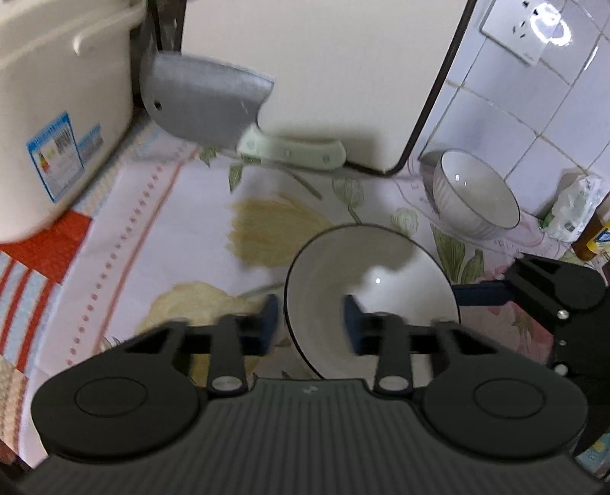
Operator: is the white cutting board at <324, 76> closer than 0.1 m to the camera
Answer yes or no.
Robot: No
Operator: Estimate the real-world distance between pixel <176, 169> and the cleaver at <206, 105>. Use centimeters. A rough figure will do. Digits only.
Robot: 8
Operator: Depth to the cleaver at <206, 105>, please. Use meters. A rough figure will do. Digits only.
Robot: 0.27
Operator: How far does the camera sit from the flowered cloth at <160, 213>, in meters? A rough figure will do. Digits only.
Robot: 0.23
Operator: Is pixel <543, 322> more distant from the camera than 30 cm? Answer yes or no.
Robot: No
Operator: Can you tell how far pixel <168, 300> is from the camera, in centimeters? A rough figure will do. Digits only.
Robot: 19
